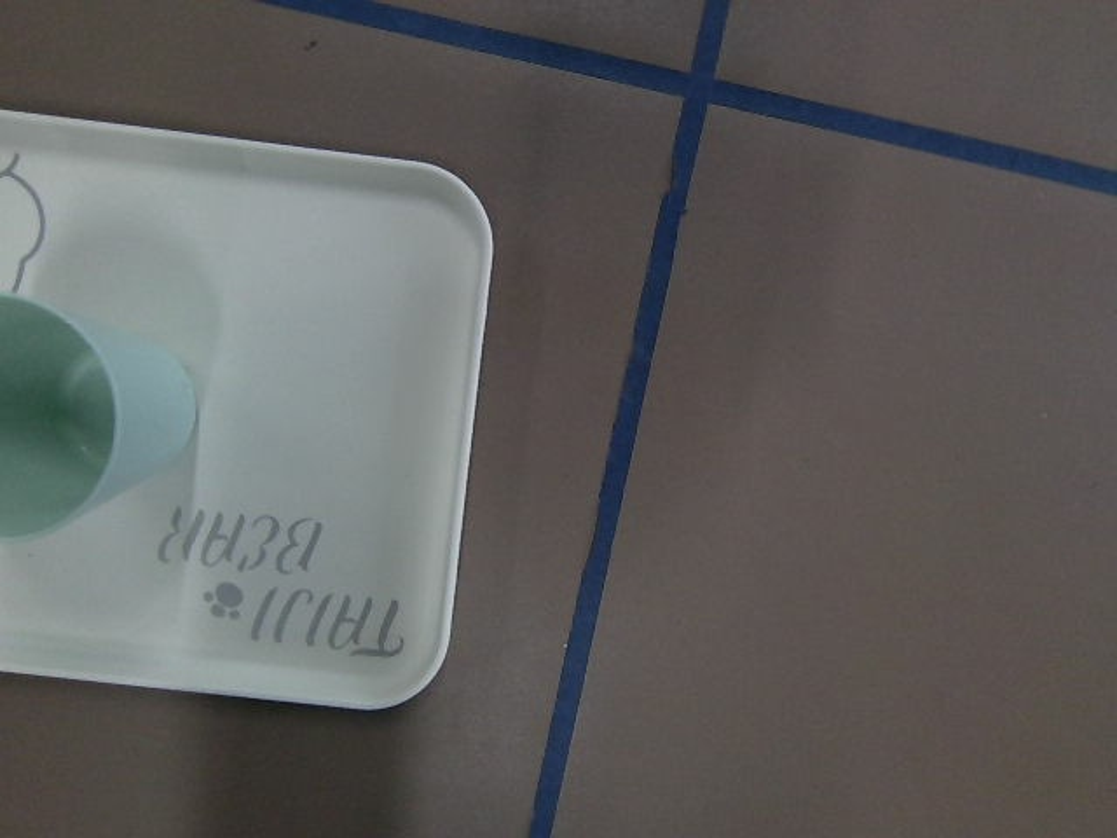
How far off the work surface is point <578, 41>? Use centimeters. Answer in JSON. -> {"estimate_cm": 0.0}
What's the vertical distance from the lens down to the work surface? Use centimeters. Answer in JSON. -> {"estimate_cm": 33.9}
